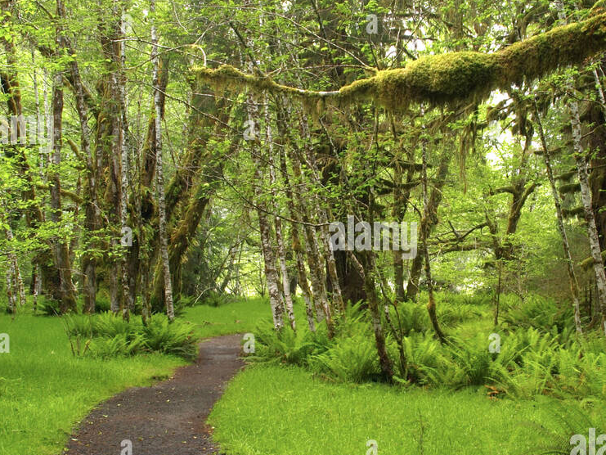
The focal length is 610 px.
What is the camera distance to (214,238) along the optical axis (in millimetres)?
31403

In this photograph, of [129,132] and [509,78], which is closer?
[509,78]

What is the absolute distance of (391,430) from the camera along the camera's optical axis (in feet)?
24.6

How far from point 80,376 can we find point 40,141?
7716mm

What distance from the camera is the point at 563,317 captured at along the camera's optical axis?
13.9m

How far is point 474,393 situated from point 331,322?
425cm

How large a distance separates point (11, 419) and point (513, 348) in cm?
788

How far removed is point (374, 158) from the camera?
10.6m

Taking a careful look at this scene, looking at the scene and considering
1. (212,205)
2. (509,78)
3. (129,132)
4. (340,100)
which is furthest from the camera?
(212,205)

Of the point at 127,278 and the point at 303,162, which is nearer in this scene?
the point at 303,162

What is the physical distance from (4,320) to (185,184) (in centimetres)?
684

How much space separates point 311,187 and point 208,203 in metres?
11.5

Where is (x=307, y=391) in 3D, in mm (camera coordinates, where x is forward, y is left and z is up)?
(10225, -93, -2811)

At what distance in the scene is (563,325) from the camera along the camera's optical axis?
530 inches

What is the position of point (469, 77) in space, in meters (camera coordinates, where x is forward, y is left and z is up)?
(5.67, -1.58, 1.40)

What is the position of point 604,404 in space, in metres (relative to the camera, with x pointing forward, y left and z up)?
(5.62, -3.01, -1.76)

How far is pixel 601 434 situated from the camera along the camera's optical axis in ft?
18.0

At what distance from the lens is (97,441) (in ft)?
27.2

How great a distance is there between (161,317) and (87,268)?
3213 mm

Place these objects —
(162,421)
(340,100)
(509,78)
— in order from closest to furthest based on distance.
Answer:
(509,78) → (340,100) → (162,421)

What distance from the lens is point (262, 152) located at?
12.7 m

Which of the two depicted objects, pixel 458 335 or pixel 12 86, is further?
pixel 12 86

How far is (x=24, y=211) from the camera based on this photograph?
19749 millimetres
